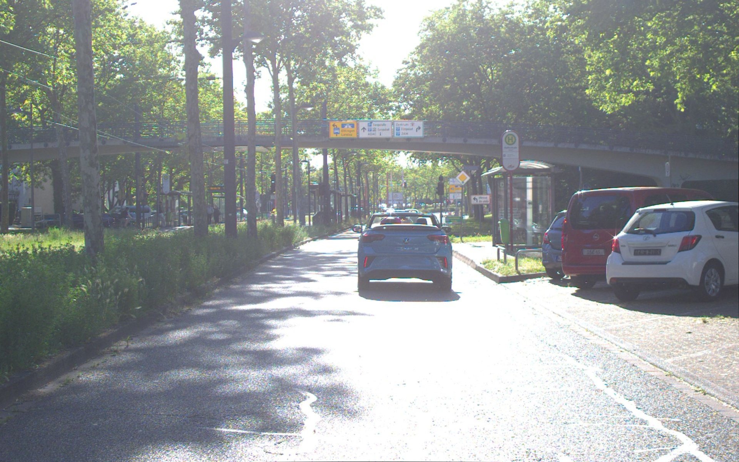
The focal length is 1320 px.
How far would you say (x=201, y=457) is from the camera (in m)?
8.18

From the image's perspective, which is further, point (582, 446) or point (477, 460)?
point (582, 446)

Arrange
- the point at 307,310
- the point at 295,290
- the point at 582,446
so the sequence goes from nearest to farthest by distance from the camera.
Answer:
the point at 582,446 → the point at 307,310 → the point at 295,290

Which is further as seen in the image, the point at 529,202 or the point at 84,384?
the point at 529,202

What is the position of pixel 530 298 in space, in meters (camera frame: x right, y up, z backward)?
(2.85, -1.25, -23.03)

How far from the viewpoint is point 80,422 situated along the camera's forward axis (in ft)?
30.9

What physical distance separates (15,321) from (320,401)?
10.0 feet

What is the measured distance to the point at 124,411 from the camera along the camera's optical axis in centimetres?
1003

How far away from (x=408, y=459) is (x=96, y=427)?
93.7 inches

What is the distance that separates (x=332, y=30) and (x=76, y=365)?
43.4m

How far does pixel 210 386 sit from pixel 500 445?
138 inches

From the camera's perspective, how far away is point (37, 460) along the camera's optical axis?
8010 mm

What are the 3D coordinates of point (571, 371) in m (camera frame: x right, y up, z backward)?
(1.96, -1.38, -12.65)

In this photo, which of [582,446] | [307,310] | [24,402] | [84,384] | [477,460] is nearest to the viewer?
[477,460]

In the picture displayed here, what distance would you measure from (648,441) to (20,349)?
17.9 feet

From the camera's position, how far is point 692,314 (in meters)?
18.2

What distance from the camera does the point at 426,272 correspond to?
23.6 metres

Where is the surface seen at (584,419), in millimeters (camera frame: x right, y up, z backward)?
(1609, -1427, -9788)

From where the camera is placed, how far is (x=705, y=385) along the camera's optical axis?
11560 millimetres

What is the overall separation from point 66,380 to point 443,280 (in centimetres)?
1328

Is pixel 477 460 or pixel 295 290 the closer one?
pixel 477 460

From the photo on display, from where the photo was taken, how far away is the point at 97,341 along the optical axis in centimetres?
1311

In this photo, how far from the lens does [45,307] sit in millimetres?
11688
